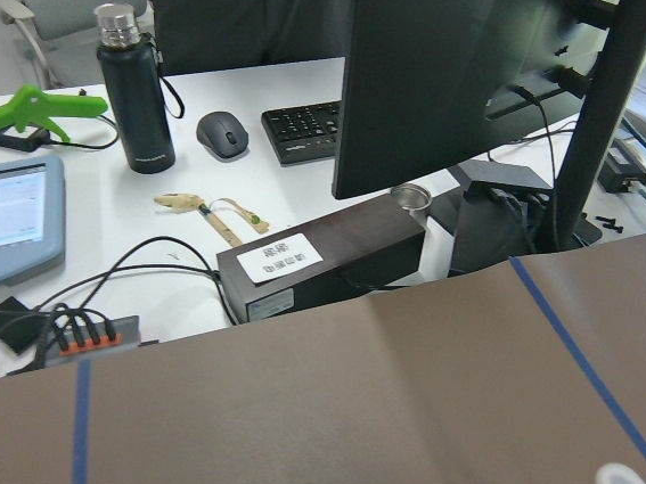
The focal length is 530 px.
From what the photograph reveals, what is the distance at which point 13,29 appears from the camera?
6.432 feet

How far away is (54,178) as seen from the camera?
720 mm

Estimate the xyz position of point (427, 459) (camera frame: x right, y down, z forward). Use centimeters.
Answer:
(7.6, 15.7, 37.8)

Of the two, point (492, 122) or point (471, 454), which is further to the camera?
point (492, 122)

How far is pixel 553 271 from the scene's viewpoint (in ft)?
1.675

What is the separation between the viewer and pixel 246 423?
1.304 ft

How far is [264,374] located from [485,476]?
0.182 metres

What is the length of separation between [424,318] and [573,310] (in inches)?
5.46

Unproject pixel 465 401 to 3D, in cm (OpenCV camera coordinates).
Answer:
(11.2, 12.5, 41.2)

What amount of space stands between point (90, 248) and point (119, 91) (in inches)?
8.21

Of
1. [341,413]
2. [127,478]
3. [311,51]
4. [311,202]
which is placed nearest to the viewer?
[127,478]

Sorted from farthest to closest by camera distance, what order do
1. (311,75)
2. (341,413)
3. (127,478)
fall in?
(311,75) → (341,413) → (127,478)

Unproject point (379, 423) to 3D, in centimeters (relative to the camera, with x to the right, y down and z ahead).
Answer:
(4.3, 13.7, 39.8)

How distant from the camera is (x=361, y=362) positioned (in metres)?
0.436

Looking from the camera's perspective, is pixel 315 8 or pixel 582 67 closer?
pixel 582 67

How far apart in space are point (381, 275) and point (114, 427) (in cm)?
32.7

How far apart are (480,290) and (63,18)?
182.8 cm

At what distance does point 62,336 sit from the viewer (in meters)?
0.520

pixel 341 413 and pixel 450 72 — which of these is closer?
pixel 341 413

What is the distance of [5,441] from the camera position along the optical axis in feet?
1.266

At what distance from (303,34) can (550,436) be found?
90.8 cm

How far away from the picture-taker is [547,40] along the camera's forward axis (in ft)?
1.722

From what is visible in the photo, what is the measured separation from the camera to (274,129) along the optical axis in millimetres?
845
